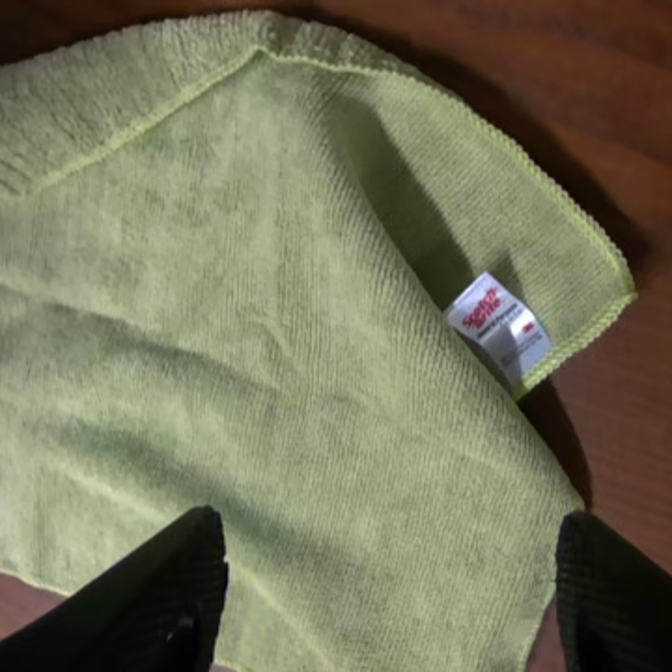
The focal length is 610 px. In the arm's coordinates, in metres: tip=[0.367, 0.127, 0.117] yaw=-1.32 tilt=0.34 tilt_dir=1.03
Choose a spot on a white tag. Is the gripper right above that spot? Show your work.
White tag: at (490, 316)
Spot straight below the gripper: (472, 371)
Offset right in the image ≈ 0.006 m
Offset up in the image ≈ 0.018 m
Image right, in the arm's axes = (cos(yaw), sin(yaw)) = (cos(-1.32), sin(-1.32)) = (0.248, -0.969)
Image up, in the arm's axes = (-sin(yaw), cos(yaw)) = (0.969, 0.248)
Move = offset right * image right + offset up * image up = 0.006 * (0.248, -0.969) + 0.018 * (0.969, 0.248) = (0.019, -0.001) m
New position = tip + move = (0.367, 0.127) + (0.019, -0.001) = (0.386, 0.126) m
Length of the move = sqrt(0.019^2 + (-0.001)^2) = 0.019 m
Lined up (within 0.02 m)? 0.019 < 0.02, so yes
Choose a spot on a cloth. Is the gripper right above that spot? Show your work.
Cloth: at (228, 202)
Spot straight below the gripper: (472, 371)
Offset right in the image ≈ -0.090 m
Offset up in the image ≈ 0.057 m
Image right, in the arm's axes = (cos(yaw), sin(yaw)) = (cos(-1.32), sin(-1.32)) = (0.248, -0.969)
Image up, in the arm's axes = (-sin(yaw), cos(yaw)) = (0.969, 0.248)
Move = offset right * image right + offset up * image up = -0.090 * (0.248, -0.969) + 0.057 * (0.969, 0.248) = (0.033, 0.101) m
New position = tip + move = (0.367, 0.127) + (0.033, 0.101) = (0.400, 0.228) m
Length of the move = sqrt(0.033^2 + 0.101^2) = 0.106 m
Lined up (within 0.02 m)? 0.106 >= 0.02, so no
